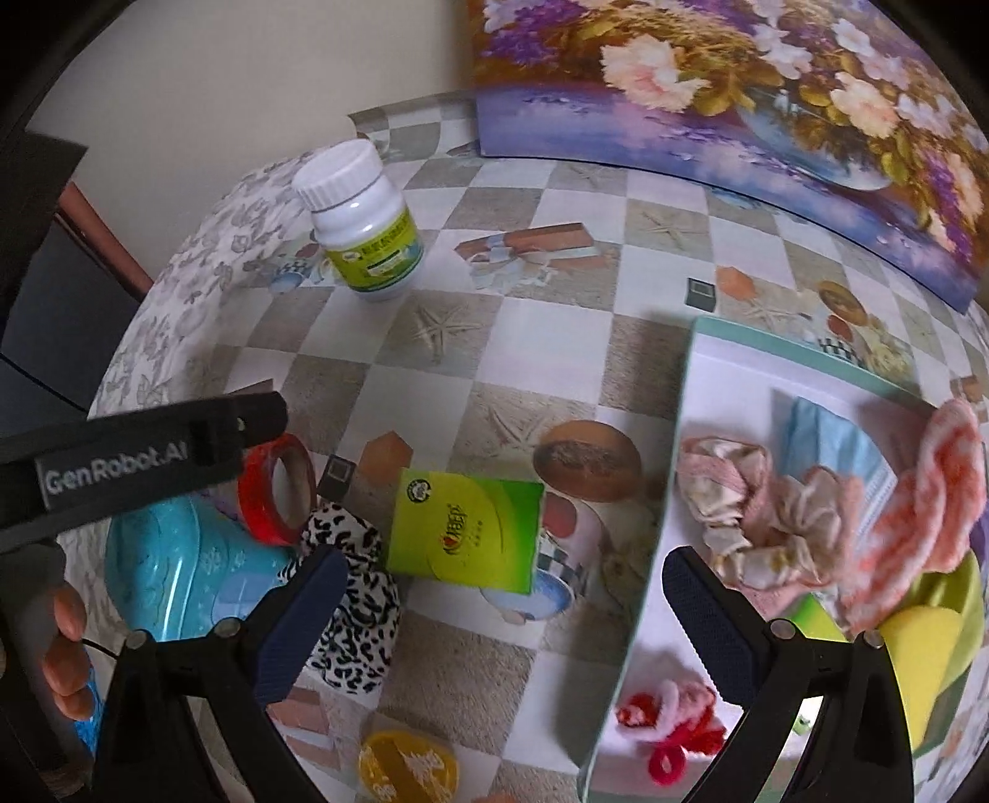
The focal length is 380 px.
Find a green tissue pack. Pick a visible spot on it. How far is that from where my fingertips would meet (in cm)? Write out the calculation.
Where the fingertips would meet: at (504, 539), depth ≈ 12.9 cm
Green tissue pack: at (464, 525), depth ≈ 15.2 cm
Ahead = object depth - fingertip depth = 15.2 - 12.9 = 2.3 cm
Right of the fingertips ≈ -1.6 cm
Down from the fingertips ≈ 0.1 cm
Total distance = √(ahead² + right² + down²) = √(2.3² + (-1.6)² + 0.1²) = 2.8 cm
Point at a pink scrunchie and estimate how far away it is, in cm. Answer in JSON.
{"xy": [742, 513], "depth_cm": 13.5}
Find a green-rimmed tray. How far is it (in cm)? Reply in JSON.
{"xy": [674, 470], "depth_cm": 14.1}
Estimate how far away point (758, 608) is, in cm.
11.5
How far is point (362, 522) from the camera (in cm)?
16.8
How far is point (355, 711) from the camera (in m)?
0.148
